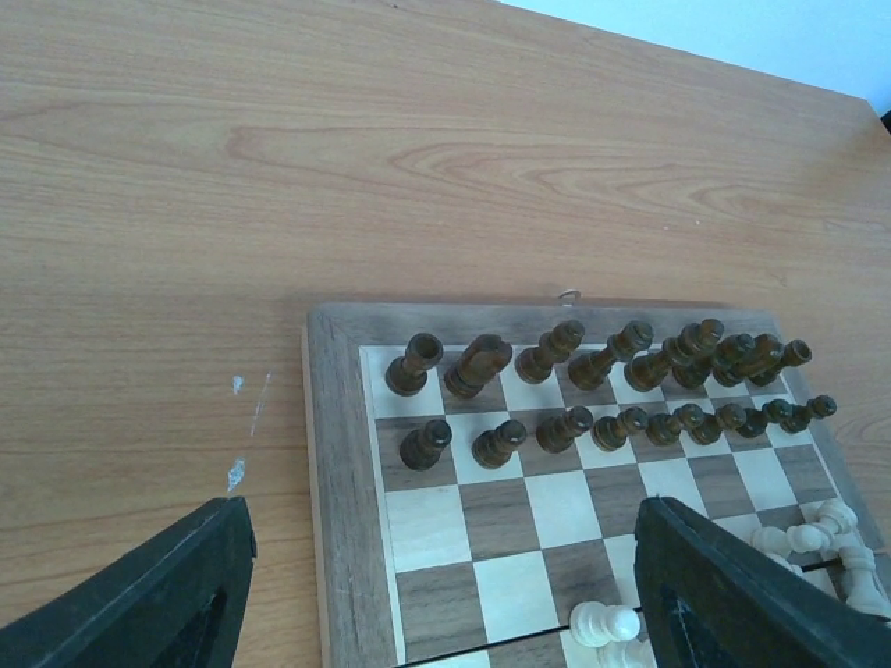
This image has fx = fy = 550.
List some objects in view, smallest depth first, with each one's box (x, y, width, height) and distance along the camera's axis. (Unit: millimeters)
white chess piece: [569, 601, 71, 46]; 198 mm
wooden chessboard: [303, 303, 581, 365]; 202 mm
dark brown chess piece: [400, 419, 52, 53]; 204 mm
dark brown chess piece: [444, 334, 68, 64]; 212 mm
dark brown chess piece: [472, 419, 54, 50]; 217 mm
dark brown chess piece: [386, 333, 57, 64]; 220 mm
dark brown chess piece: [536, 406, 58, 48]; 232 mm
dark brown chess piece: [592, 406, 55, 46]; 245 mm
dark brown chess piece: [515, 320, 70, 64]; 246 mm
white chess piece: [839, 546, 52, 73]; 249 mm
dark brown chess piece: [689, 402, 57, 43]; 253 mm
dark brown chess piece: [568, 321, 85, 70]; 257 mm
dark brown chess piece: [646, 404, 58, 43]; 257 mm
dark brown chess piece: [672, 334, 83, 56]; 260 mm
dark brown chess piece: [736, 399, 56, 39]; 266 mm
dark brown chess piece: [625, 319, 99, 73]; 267 mm
dark brown chess piece: [713, 334, 71, 53]; 271 mm
dark brown chess piece: [780, 395, 57, 38]; 279 mm
dark brown chess piece: [749, 340, 63, 47]; 283 mm

